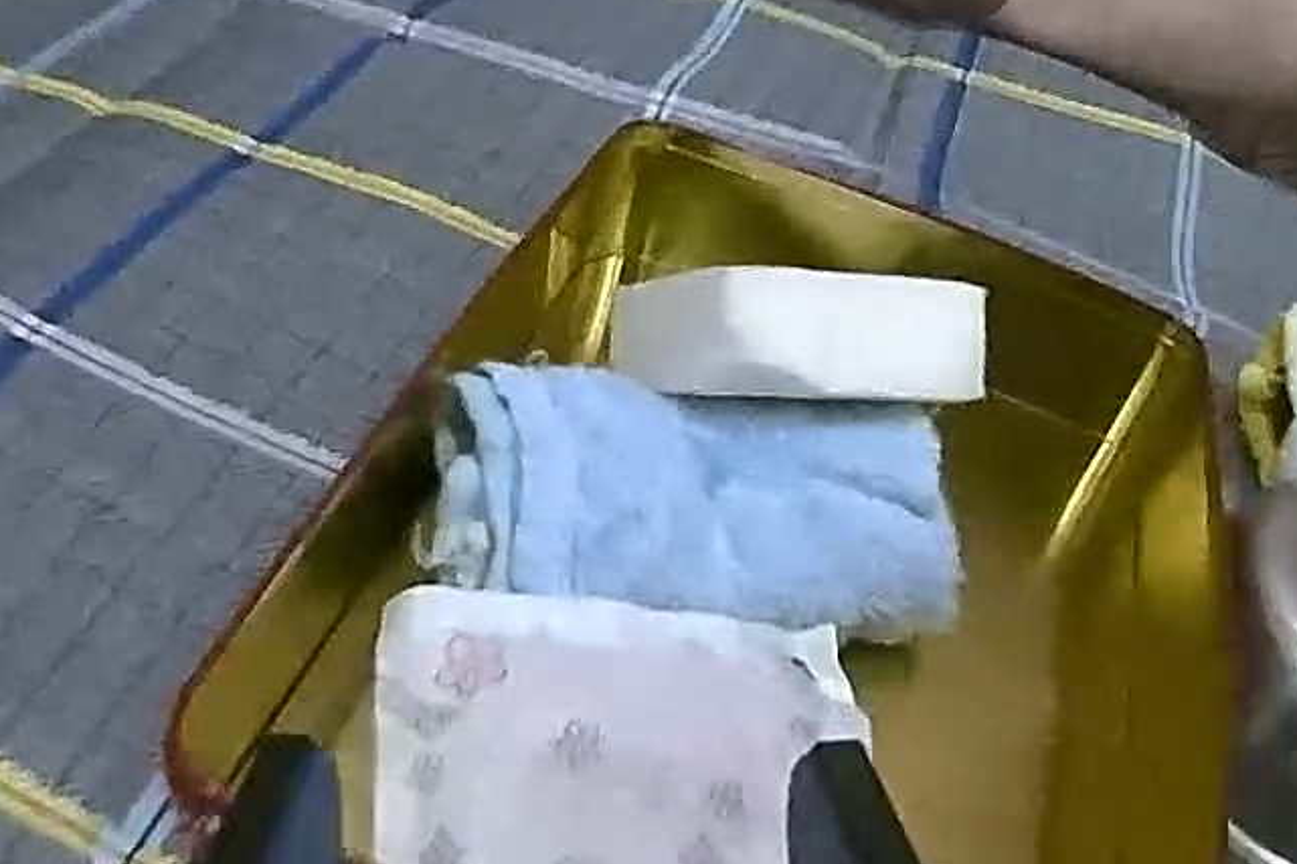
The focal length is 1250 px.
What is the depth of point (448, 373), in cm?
26.3
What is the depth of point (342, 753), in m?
0.23
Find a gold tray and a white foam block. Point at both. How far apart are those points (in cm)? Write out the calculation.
Gold tray: at (1059, 737), depth ≈ 26.6 cm
White foam block: at (834, 336), depth ≈ 26.0 cm
Gap across the image ≈ 10.8 cm
Depth gap = 26.6 − 26.0 = 0.6 cm
Straight-line distance = √(gap across the image² + depth gap²) = √(10.8² + 0.6²) = 10.8 cm
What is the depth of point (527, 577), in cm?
24.6
